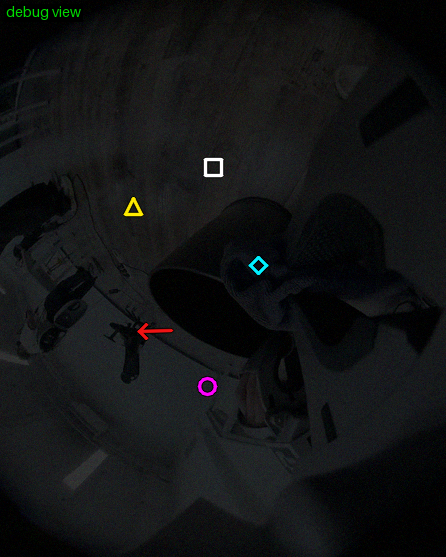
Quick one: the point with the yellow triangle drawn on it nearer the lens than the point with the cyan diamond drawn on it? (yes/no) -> No.
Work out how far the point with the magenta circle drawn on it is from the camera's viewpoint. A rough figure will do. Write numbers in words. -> Two thousand seven hundred eight millimetres.
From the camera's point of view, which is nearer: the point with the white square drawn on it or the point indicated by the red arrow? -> The point with the white square drawn on it.
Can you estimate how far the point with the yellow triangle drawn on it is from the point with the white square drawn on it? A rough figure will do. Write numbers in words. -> Three hundred sixty-nine millimetres.
